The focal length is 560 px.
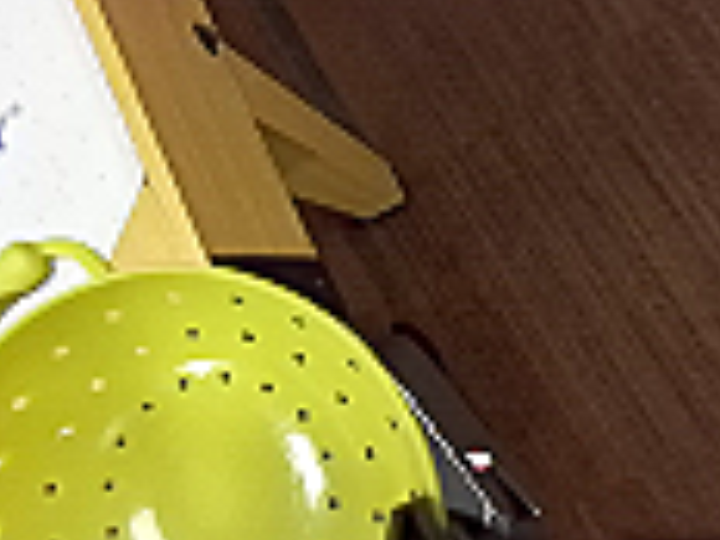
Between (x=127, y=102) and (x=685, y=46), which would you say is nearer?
(x=127, y=102)

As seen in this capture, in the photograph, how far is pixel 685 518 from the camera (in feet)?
2.935

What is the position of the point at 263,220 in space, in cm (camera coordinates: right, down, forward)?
(-6.0, -3.1, 34.7)

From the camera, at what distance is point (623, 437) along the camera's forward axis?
0.921 meters

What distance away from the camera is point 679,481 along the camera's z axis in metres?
0.897

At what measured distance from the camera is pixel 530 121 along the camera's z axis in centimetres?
94.6

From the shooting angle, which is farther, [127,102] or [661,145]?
[661,145]

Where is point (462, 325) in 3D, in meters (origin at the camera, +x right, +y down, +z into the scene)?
(0.181, 0.100, 0.999)

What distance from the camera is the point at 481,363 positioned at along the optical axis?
0.991 metres

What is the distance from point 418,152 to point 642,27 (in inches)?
15.42

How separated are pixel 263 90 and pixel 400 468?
423 mm

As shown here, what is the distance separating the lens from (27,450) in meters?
0.164

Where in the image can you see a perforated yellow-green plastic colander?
(158, 437)

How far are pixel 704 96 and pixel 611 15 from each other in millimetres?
190

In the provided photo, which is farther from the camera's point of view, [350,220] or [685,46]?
[350,220]

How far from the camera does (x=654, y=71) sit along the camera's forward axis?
2.909ft

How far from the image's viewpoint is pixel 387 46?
39.82 inches

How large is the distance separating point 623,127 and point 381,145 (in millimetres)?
399
